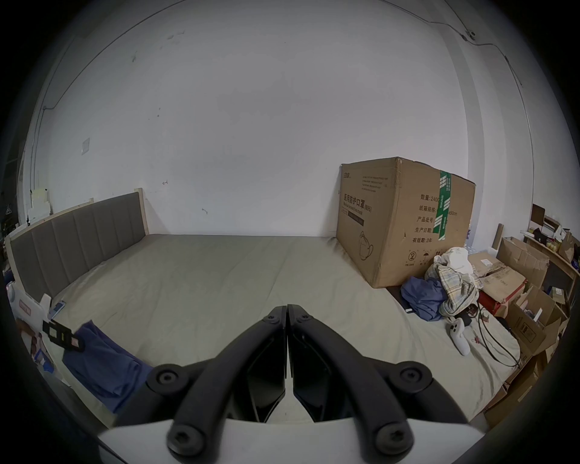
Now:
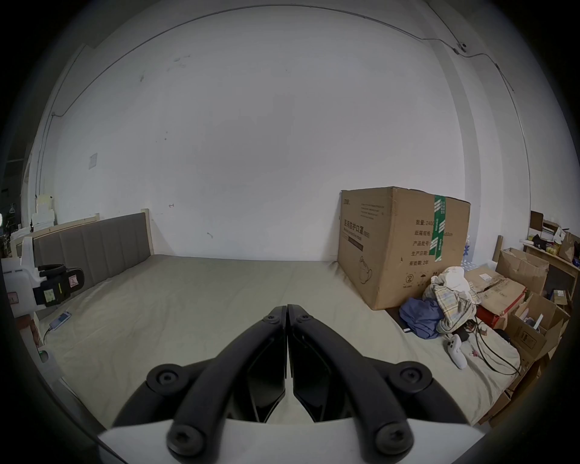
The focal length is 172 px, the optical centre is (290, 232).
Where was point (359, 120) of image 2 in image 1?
[360, 93]
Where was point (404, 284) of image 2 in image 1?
[406, 262]
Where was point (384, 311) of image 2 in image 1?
[385, 289]
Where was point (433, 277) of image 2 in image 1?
[436, 257]
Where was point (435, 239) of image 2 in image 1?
[439, 217]
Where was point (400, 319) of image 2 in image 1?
[401, 299]
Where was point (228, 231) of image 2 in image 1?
[223, 207]
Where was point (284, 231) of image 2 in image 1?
[281, 206]
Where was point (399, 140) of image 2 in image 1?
[402, 116]
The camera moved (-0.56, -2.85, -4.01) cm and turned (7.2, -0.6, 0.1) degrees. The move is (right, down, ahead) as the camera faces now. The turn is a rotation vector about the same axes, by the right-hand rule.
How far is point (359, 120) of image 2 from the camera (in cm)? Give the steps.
In image 1: (360, 93)
Lens distortion: too large to triangulate
Estimated depth ≈ 101.2 cm
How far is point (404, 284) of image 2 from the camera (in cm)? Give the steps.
In image 1: (406, 262)
Lens distortion: too large to triangulate
Estimated depth ≈ 59.1 cm
